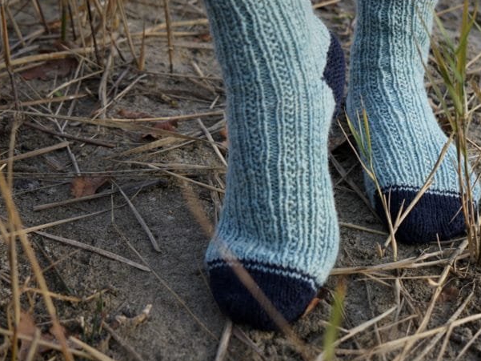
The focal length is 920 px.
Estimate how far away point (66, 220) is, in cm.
86.5
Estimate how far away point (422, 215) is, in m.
0.84
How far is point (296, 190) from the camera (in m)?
0.77
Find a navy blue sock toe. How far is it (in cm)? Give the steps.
Location: (272, 288)
Endpoints: (210, 287), (314, 297)
Apparent size = sqrt((314 - 210)^2 + (297 - 287)^2) = 104 px
Real size ≈ 8.5 cm
Depth = focal length * real size / apparent size = 920 * 8.5 / 104 = 75.2 cm
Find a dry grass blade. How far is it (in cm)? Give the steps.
Location: (91, 250)
Endpoints: (21, 230), (149, 267)
Apparent size = sqrt((149 - 21)^2 + (267 - 230)^2) = 133 px
Real size ≈ 12.0 cm
Depth = focal length * real size / apparent size = 920 * 12.0 / 133 = 83.0 cm
